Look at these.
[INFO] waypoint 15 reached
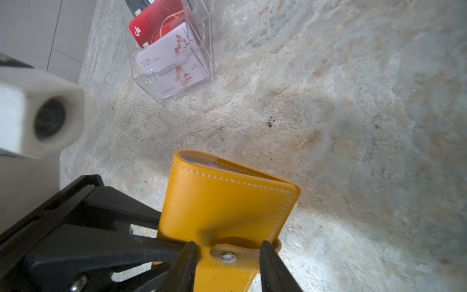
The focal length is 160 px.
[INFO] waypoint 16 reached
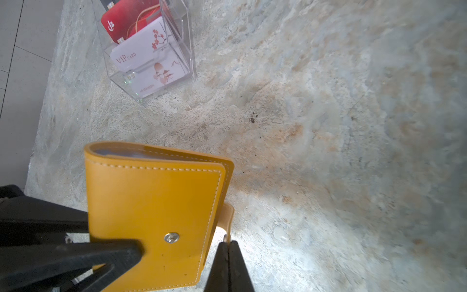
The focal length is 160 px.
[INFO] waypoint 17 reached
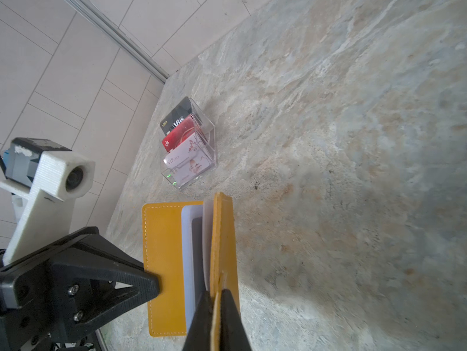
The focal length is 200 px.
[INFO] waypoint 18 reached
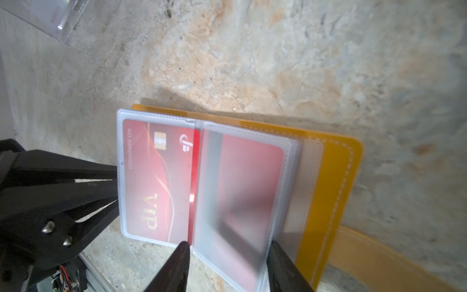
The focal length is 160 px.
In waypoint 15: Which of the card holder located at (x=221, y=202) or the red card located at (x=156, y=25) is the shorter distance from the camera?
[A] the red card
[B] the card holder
B
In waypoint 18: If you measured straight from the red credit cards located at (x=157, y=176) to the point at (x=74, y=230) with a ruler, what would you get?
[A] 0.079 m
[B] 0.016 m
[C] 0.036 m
A
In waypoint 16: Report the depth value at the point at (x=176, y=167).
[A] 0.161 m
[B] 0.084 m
B
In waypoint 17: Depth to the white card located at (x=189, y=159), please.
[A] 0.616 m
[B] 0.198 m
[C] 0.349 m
C
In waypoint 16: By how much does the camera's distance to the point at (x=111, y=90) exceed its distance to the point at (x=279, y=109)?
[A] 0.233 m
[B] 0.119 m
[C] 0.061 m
B
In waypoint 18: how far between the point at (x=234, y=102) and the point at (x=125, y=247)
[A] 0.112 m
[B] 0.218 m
B
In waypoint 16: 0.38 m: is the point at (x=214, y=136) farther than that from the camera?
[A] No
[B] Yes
A
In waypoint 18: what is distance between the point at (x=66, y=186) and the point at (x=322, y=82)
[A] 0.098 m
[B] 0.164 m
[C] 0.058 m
B
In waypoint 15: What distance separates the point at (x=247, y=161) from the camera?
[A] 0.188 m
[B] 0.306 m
A
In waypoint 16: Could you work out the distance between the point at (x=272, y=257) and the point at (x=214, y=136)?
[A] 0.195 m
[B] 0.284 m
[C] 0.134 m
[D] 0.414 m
C
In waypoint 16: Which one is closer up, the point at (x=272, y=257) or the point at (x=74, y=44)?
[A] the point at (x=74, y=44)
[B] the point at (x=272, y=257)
B
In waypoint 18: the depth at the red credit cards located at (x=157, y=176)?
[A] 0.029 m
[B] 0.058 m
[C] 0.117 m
C
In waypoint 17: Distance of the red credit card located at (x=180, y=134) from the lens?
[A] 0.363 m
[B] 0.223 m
A
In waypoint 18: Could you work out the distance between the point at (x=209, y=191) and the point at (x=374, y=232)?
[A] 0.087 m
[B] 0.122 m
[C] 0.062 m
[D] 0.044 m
A
